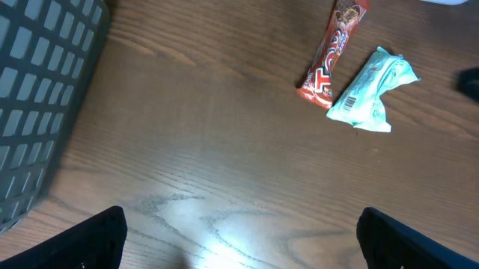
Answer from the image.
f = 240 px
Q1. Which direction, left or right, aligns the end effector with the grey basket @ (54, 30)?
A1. Left

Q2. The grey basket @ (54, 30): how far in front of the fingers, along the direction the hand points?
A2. About 0.187m

